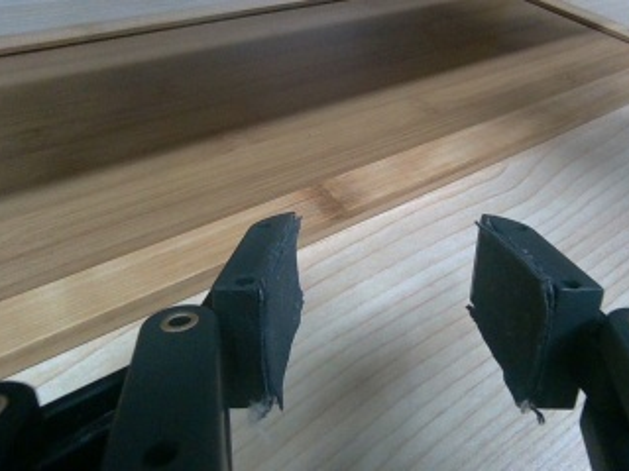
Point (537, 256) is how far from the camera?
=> About 7.8 cm.
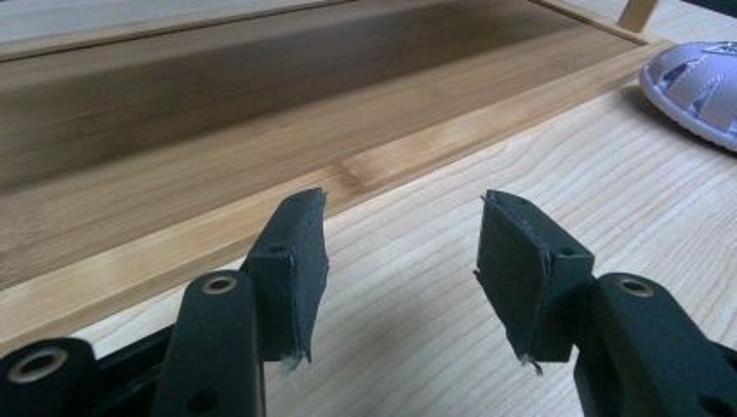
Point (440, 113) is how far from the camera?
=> About 21.5 cm.
